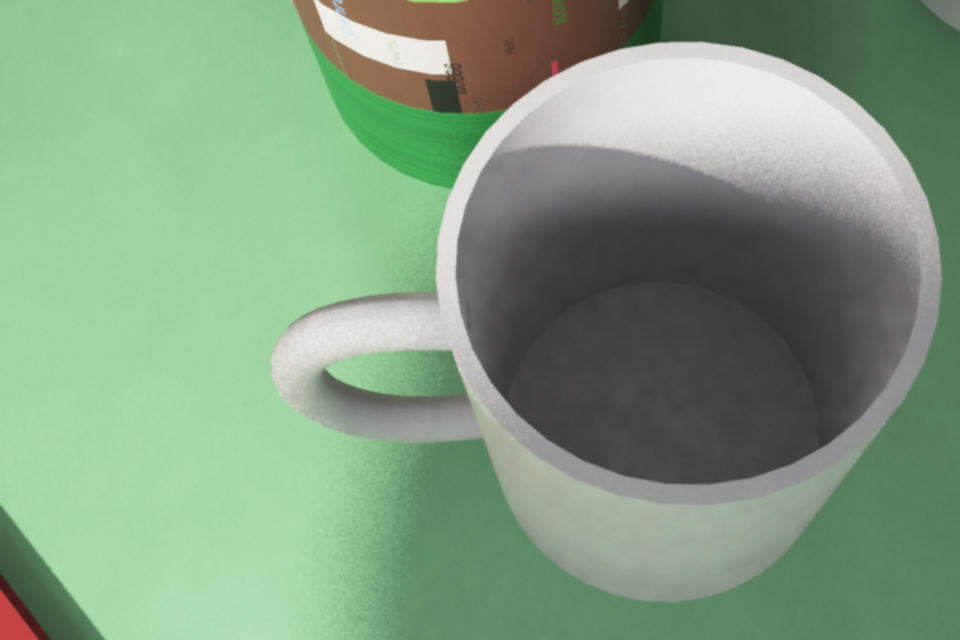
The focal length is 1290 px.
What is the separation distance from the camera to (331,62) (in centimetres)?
29.1

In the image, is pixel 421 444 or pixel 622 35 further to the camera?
pixel 421 444

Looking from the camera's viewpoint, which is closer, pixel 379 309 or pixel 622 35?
pixel 379 309

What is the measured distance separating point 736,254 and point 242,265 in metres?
0.122

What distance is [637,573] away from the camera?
0.822ft

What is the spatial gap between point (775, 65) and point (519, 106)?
0.042 m

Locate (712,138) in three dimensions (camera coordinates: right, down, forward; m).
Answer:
(0.042, -0.033, 0.235)

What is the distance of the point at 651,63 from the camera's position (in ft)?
0.696

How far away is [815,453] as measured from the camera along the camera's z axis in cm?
18.7

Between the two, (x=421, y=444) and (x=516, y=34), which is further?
(x=421, y=444)

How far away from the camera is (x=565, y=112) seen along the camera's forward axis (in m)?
0.218

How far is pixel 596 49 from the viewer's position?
27.6cm

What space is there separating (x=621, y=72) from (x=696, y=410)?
10.4cm

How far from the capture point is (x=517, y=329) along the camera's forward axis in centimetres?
28.2

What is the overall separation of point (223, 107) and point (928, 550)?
0.667 ft

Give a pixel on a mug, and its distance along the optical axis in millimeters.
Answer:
(657, 313), 302 millimeters

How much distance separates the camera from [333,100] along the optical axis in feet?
1.090

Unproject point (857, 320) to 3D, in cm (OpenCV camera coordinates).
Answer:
(7.0, 0.0, 24.1)
